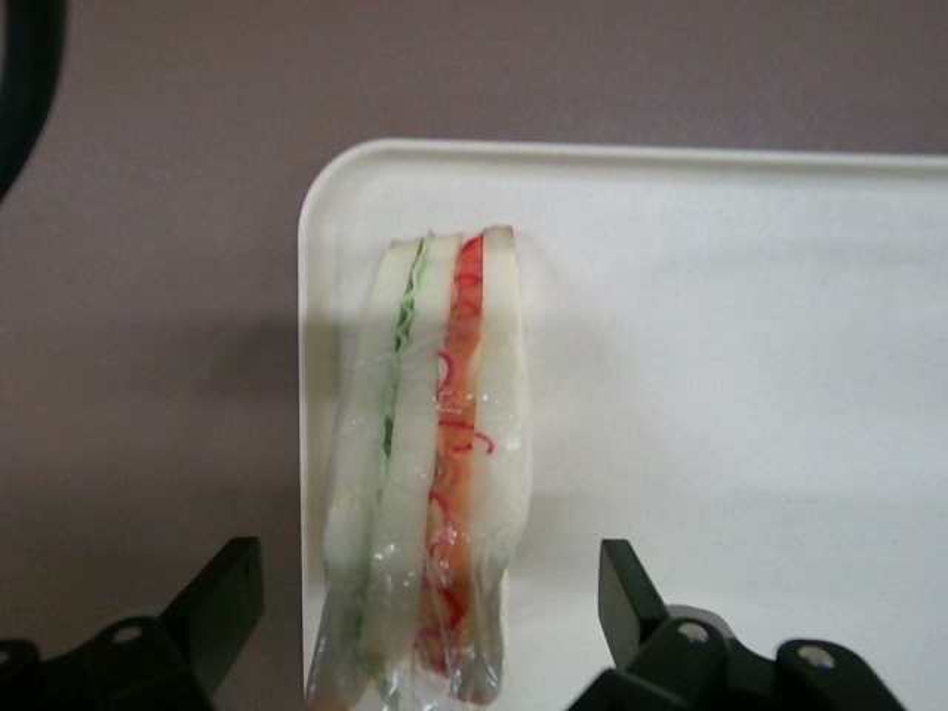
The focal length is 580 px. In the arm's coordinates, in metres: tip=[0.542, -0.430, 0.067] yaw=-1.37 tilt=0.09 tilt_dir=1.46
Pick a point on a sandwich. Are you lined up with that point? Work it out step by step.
Sandwich: pixel (428, 476)
Going straight down, the gripper lands at: (435, 547)
Error right in the picture ≈ -0.002 m
Error up in the picture ≈ 0.021 m
Picture right, in the arm's axes = (cos(yaw), sin(yaw)) = (cos(-1.37), sin(-1.37)) = (0.199, -0.980)
Picture up, in the arm's axes = (-sin(yaw), cos(yaw)) = (0.980, 0.199)
Move = error right · picture right + error up · picture up = -0.002 · (0.199, -0.980) + 0.021 · (0.980, 0.199) = (0.020, 0.006) m
Goal = tip + move = (0.542, -0.430) + (0.020, 0.006) = (0.562, -0.424) m
Distance to move = √(0.020² + 0.006²) = 0.021 m
Lined up (within 0.02 m)? 0.021 ≥ 0.02, so no
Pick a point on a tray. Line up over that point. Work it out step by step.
Tray: pixel (739, 371)
Going straight down, the gripper lands at: (435, 547)
Error right in the picture ≈ 0.104 m
Error up in the picture ≈ 0.041 m
Picture right, in the arm's axes = (cos(yaw), sin(yaw)) = (cos(-1.37), sin(-1.37)) = (0.199, -0.980)
Picture up, in the arm's axes = (-sin(yaw), cos(yaw)) = (0.980, 0.199)
Move = error right · picture right + error up · picture up = 0.104 · (0.199, -0.980) + 0.041 · (0.980, 0.199) = (0.061, -0.094) m
Goal = tip + move = (0.542, -0.430) + (0.061, -0.094) = (0.603, -0.524) m
Distance to move = √(0.061² + (-0.094)²) = 0.112 m
Lined up already (within 0.02 m)? 0.112 ≥ 0.02, so no
